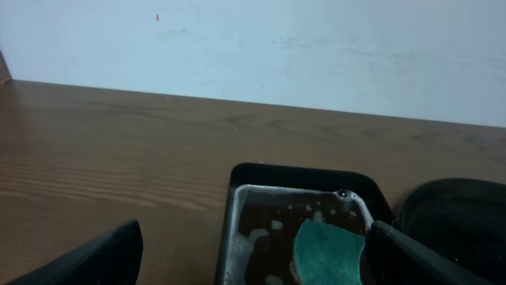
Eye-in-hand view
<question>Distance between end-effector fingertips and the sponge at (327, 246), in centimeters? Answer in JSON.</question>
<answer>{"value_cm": 18.0}</answer>
